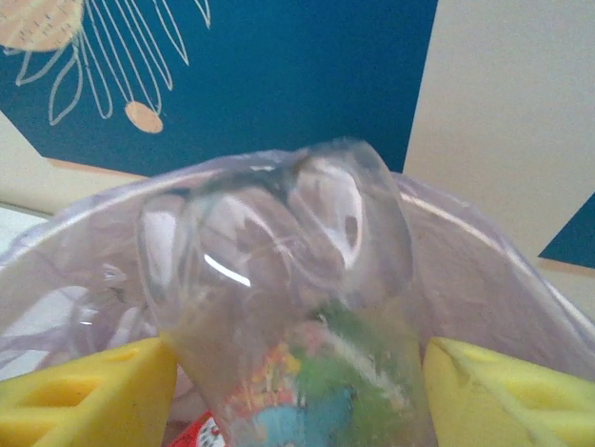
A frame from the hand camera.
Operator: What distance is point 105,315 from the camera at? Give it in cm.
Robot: Point 105,315 has a depth from the camera of 16.7 centimeters.
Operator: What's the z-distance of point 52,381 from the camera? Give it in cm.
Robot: From the viewpoint of this photo, point 52,381 is 7.0 centimeters away.
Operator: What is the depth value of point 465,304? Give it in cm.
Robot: In this image, the depth of point 465,304 is roughly 16.4 centimeters.
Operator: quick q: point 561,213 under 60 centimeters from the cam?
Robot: yes
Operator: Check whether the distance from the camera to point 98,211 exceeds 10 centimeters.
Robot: yes
